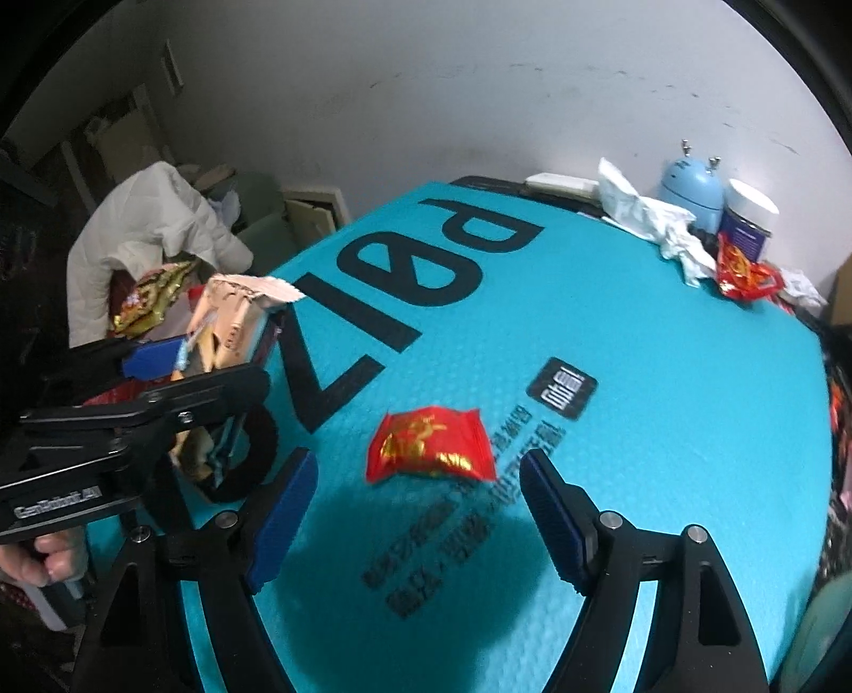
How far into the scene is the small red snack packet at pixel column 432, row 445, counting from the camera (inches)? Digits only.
6.1
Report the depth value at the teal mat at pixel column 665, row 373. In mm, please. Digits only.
181
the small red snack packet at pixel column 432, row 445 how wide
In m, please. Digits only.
0.037
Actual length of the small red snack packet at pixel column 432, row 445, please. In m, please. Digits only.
0.066
